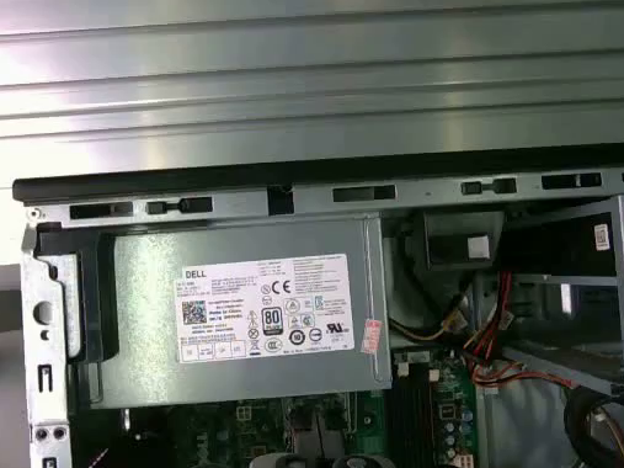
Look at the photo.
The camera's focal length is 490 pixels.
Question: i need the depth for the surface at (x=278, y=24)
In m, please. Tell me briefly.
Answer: Approximately 0.386 meters.

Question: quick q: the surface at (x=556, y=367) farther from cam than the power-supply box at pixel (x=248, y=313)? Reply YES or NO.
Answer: YES

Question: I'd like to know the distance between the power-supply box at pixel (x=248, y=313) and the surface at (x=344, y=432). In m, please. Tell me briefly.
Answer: Somewhere around 0.181 meters.

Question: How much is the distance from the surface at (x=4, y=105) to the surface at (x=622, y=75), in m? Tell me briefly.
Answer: Estimated: 0.487 meters.

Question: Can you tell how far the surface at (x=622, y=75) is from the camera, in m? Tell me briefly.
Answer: Close to 0.405 meters.

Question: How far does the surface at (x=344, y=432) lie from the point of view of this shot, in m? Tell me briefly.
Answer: Estimated at 0.347 meters.

